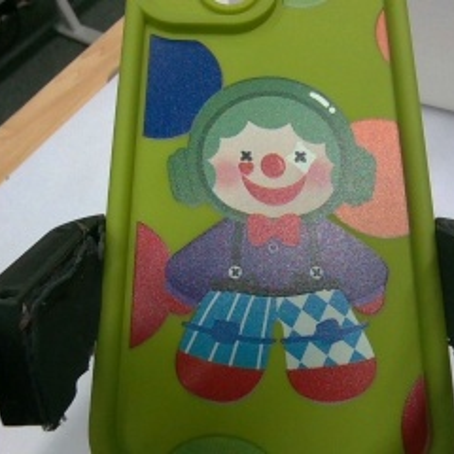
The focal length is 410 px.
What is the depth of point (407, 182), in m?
0.09
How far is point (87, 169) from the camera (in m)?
0.31
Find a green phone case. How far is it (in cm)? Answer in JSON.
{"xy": [275, 354], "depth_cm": 8.2}
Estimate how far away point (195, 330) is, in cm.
8.3
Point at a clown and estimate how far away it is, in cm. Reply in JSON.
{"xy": [271, 163], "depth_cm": 9.1}
